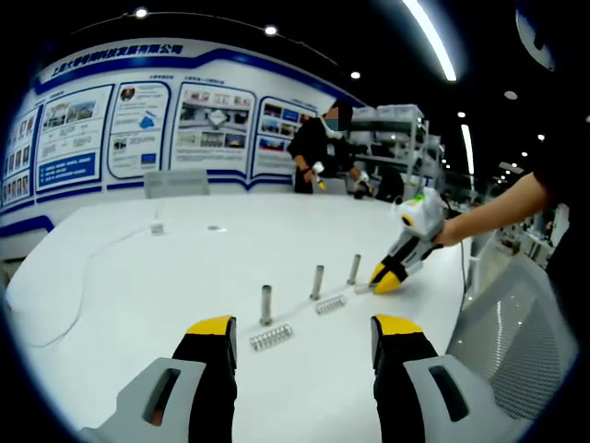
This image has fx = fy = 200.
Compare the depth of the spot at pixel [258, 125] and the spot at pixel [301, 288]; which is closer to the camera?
spot at pixel [301, 288]
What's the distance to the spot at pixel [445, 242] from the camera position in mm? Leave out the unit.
284
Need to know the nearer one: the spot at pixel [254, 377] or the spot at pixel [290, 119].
spot at pixel [254, 377]
